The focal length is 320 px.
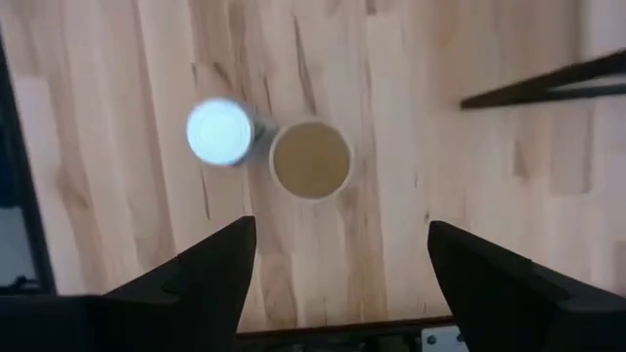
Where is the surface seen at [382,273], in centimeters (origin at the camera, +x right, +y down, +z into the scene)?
(7.4, 10.3, 34.4)

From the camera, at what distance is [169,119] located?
32.5cm

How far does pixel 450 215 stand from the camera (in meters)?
0.33

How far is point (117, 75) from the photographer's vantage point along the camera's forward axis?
32.0cm

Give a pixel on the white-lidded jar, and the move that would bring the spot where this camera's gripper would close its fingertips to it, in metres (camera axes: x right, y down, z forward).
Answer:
(220, 132), offset (-0.075, -0.050, 0.109)

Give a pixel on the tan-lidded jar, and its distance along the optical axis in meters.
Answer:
[310,158], 0.216 meters

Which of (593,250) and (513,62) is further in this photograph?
(593,250)

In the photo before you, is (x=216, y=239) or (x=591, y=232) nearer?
(x=216, y=239)

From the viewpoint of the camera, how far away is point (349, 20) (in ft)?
1.01

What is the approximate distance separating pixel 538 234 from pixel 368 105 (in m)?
0.23

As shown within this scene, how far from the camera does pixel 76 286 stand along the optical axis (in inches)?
14.06

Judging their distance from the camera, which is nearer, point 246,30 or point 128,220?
point 246,30

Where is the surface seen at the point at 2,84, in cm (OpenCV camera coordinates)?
(-32.1, -9.7, 32.4)

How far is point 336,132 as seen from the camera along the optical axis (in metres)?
0.21

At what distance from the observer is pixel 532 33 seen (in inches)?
12.10

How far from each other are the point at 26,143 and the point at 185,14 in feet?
0.71

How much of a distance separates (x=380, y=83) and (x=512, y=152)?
0.15 metres

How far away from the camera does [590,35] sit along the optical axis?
1.007 feet

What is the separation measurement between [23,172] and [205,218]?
0.20 metres
